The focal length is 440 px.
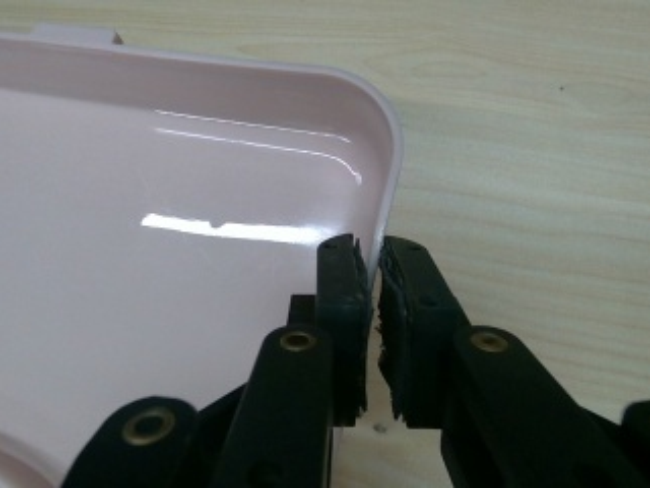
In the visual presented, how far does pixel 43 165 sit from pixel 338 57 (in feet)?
0.498

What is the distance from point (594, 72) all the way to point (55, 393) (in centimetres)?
28.1

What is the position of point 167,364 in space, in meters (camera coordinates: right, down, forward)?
(-0.061, 0.047, 0.173)

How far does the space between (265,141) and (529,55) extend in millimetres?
141

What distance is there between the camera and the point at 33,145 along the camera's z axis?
0.654 ft

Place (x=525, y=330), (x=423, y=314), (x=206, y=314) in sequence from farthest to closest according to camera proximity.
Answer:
(x=525, y=330), (x=206, y=314), (x=423, y=314)

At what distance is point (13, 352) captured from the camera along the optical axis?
0.183 metres

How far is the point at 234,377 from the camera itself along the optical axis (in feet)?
0.550

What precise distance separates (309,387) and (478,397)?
0.079 feet

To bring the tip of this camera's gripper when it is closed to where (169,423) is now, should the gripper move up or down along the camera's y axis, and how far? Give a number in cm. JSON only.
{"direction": "down", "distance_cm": 1.8}

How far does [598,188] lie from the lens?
20.1cm

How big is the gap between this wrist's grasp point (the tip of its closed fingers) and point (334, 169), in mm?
74

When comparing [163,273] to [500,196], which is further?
[500,196]

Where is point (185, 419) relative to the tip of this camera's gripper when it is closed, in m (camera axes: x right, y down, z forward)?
(-0.029, 0.017, -0.053)

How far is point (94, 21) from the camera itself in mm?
266

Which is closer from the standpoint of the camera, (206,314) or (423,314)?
(423,314)

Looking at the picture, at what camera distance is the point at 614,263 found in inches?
7.65

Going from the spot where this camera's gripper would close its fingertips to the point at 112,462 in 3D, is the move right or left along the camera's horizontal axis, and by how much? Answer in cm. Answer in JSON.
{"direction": "left", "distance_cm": 3.6}

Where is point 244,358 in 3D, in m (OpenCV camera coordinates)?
(-0.031, 0.044, 0.169)

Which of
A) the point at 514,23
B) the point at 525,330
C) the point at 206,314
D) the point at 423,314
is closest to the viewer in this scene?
the point at 423,314

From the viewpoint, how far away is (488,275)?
202mm

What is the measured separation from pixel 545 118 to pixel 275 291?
0.153 meters

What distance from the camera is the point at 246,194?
0.181 meters

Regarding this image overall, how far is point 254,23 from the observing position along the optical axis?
0.247 metres

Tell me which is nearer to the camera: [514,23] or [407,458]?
[407,458]

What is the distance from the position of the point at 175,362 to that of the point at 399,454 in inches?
4.13

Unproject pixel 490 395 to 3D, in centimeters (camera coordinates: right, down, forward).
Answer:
(2.3, 2.1, 6.1)
